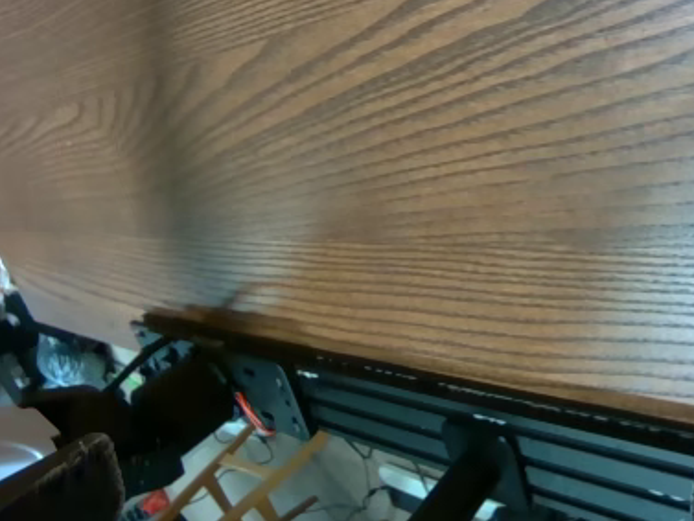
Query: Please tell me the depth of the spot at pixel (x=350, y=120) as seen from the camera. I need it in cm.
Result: 30.6
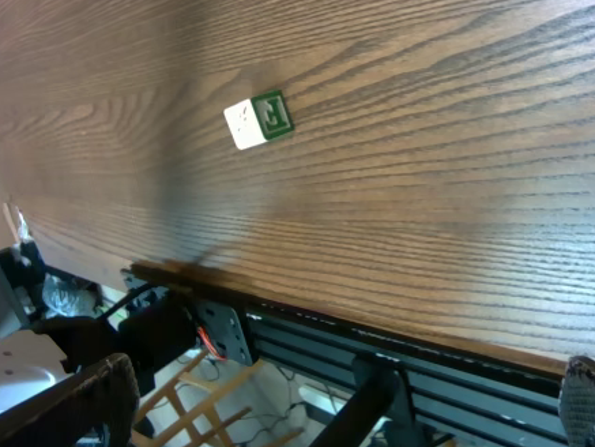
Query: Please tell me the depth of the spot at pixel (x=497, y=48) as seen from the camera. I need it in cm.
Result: 19.9
